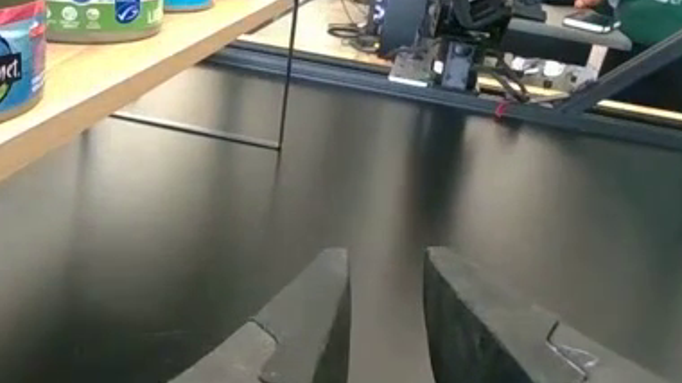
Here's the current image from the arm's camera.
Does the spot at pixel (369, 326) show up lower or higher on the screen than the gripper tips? The spot at pixel (369, 326) is lower in the image.
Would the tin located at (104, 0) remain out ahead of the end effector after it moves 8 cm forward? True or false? true
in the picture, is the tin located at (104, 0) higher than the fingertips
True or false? True.
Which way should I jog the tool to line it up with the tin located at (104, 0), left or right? Left, as far as I can tell.
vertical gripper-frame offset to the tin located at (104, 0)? Looks like 3.8 cm up.
